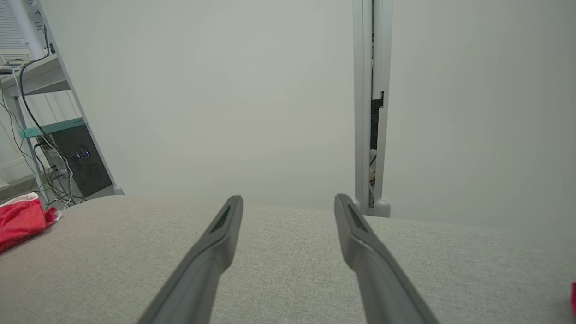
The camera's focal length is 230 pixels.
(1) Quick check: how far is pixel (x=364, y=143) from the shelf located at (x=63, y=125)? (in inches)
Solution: Around 69.0 in.
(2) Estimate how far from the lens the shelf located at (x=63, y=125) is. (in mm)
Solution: Estimated at 1350 mm.
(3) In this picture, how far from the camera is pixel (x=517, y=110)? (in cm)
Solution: Depth: 41.6 cm.
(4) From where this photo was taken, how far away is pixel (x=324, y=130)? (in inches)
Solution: Close to 21.9 in.
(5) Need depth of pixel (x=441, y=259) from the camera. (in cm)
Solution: Somewhere near 21.0 cm.
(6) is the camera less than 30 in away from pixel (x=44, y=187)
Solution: No
